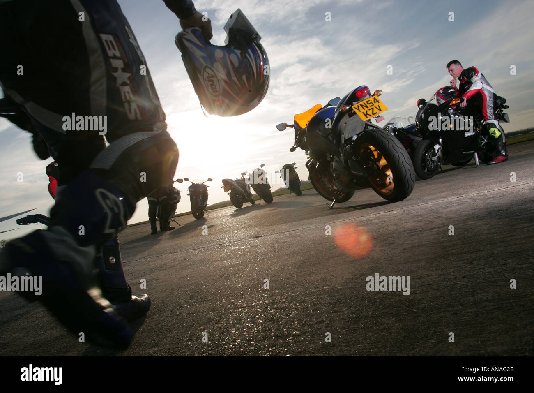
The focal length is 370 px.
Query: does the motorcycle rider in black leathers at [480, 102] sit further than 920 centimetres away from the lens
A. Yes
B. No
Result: B
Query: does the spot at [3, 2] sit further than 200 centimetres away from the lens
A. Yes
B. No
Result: B
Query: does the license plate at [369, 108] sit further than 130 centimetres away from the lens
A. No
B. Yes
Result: B
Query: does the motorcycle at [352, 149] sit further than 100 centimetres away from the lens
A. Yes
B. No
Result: A
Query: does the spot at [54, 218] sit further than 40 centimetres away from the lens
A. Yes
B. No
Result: A
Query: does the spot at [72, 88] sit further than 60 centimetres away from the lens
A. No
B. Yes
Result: B
